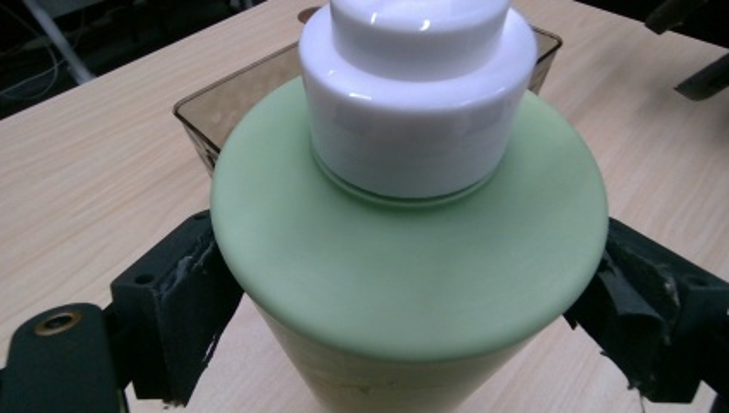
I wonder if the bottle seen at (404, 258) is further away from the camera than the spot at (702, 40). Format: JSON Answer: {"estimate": false}
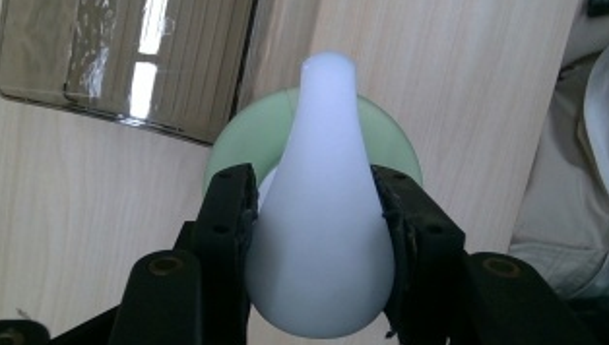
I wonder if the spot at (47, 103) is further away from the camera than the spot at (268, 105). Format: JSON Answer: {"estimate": true}
